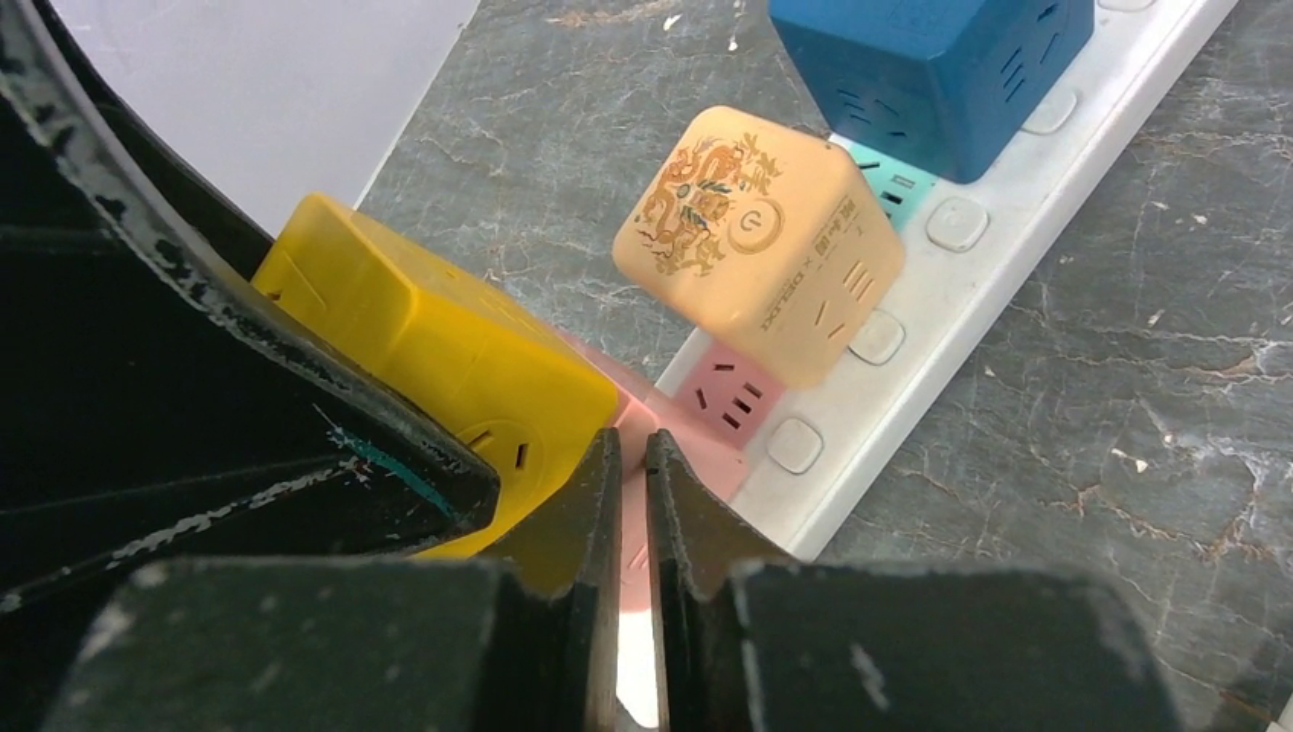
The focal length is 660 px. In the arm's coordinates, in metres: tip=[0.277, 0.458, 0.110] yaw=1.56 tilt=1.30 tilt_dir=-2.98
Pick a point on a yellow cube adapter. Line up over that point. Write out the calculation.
Yellow cube adapter: pixel (433, 331)
Spot straight below the gripper: (636, 442)
Gap right in the picture ~ -0.005 m
Gap up in the picture ~ 0.007 m
Picture right, in the arm's axes = (cos(yaw), sin(yaw)) = (cos(1.56), sin(1.56)) = (0.011, 1.000)
Picture up, in the arm's axes = (-sin(yaw), cos(yaw)) = (-1.000, 0.011)
Move = gap right * picture right + gap up * picture up = -0.005 * (0.011, 1.000) + 0.007 * (-1.000, 0.011) = (-0.007, -0.005) m
Goal = tip + move = (0.277, 0.458) + (-0.007, -0.005) = (0.270, 0.453) m
Length of the move = sqrt((-0.007)**2 + (-0.005)**2) = 0.009 m
Lined up already (within 0.02 m)? 0.009 < 0.02, so yes
